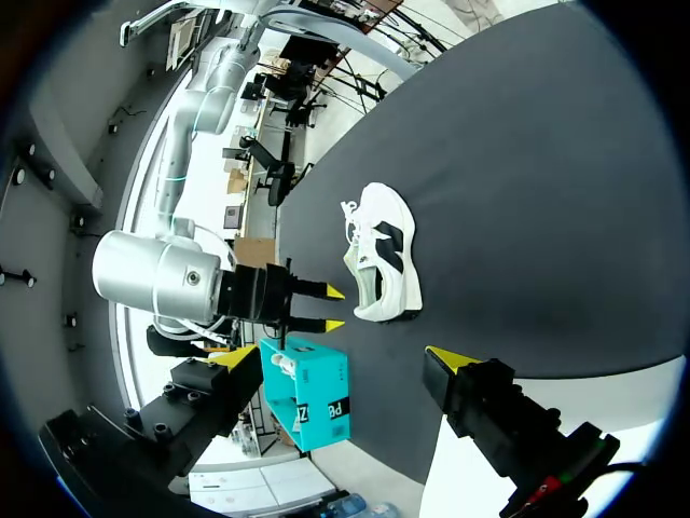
Question: Tell me which of the shoe and the teal box sits nearer to the lens.
Answer: the shoe

Question: In the actual world, the teal box @ (314, 394) is how far from the shoe @ (383, 264)? A rough figure will do.
Answer: ~38 centimeters

Question: Grasp planning: width of the shoe? A rough figure will do.
Answer: ~13 centimeters

